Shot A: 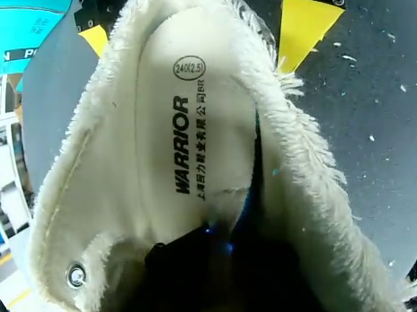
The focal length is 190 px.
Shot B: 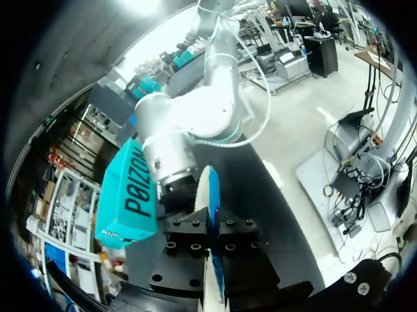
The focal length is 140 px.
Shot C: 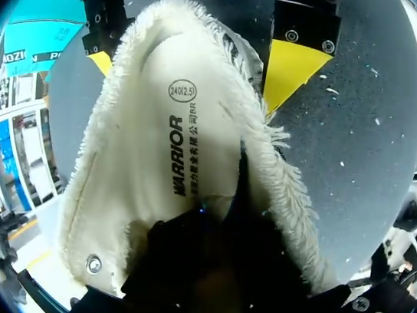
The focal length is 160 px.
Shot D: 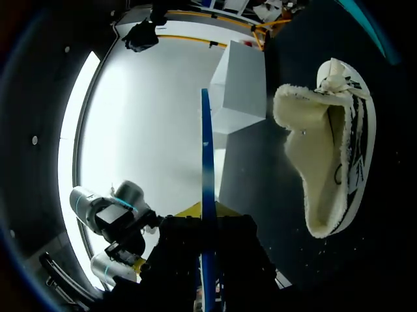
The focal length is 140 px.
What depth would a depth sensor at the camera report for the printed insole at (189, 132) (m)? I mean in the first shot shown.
0.089 m
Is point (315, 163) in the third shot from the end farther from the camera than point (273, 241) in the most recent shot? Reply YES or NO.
YES
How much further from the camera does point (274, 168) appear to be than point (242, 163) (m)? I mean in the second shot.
0.693 m
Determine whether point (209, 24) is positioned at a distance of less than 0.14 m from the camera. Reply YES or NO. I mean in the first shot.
YES
